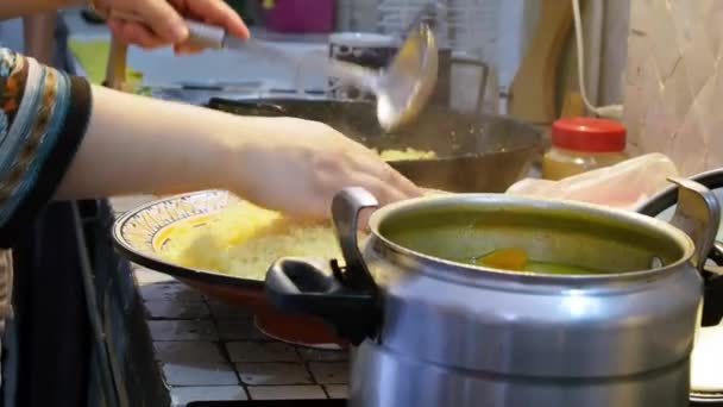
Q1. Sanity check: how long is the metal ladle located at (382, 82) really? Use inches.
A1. 13.7 inches.

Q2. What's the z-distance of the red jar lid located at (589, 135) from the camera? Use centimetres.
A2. 162.8 centimetres.

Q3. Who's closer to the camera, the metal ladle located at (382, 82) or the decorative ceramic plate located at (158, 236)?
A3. The decorative ceramic plate.

